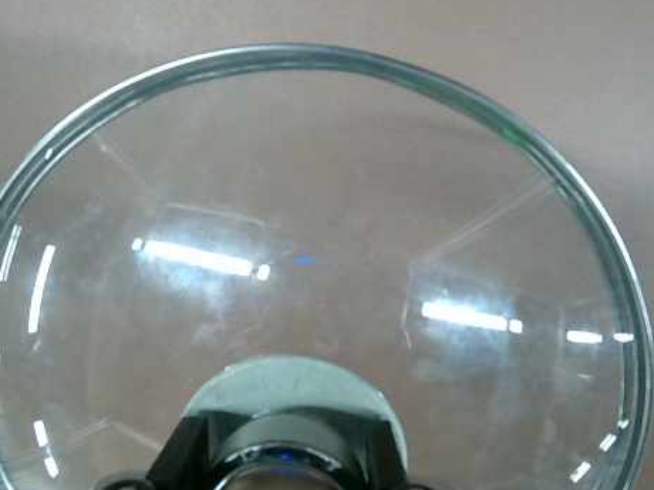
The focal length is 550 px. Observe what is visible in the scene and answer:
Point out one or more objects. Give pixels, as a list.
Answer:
- round glass lid [287,253]

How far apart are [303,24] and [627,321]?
0.788 feet

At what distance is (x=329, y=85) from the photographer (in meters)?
0.314

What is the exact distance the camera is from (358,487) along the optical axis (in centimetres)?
13.6

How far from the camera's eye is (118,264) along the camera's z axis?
0.253 metres

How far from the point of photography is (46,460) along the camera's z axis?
21.5 cm

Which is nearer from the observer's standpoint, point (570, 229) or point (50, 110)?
point (570, 229)

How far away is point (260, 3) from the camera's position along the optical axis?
0.327 metres

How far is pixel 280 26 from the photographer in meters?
0.330

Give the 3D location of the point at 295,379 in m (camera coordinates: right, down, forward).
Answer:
(-0.009, 0.040, 0.162)

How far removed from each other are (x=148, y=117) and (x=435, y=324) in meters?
0.190

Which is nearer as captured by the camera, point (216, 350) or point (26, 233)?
point (26, 233)

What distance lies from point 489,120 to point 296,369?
0.100 metres

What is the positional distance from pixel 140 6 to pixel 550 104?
25.3 cm

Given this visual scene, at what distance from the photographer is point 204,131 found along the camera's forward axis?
29.8 centimetres

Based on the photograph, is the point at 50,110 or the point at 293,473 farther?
the point at 50,110

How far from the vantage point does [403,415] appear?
12.00 inches

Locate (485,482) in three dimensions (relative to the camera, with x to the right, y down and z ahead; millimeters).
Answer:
(87, 131, 300)
